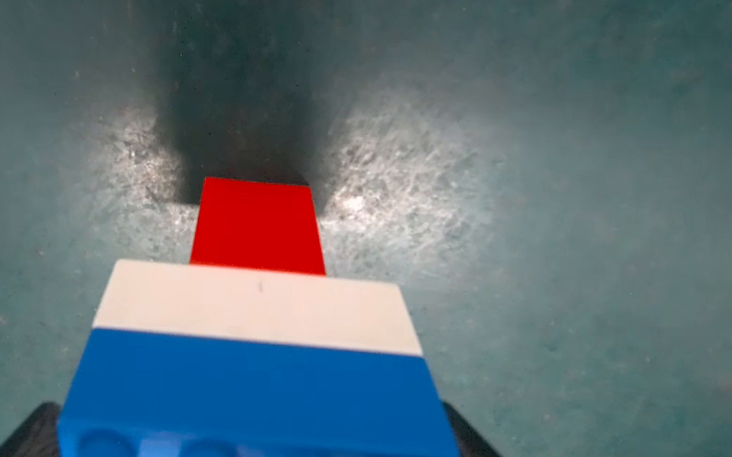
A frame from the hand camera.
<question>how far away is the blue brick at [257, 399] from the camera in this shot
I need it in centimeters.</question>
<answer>7.7 cm</answer>
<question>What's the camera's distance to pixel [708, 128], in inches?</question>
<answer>6.0 in</answer>
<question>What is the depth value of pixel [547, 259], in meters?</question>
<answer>0.167 m</answer>
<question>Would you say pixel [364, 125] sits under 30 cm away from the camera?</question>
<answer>yes</answer>
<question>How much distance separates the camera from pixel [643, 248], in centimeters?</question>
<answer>17.1 cm</answer>
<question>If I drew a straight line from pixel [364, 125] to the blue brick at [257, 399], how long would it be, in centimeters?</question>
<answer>7.8 cm</answer>
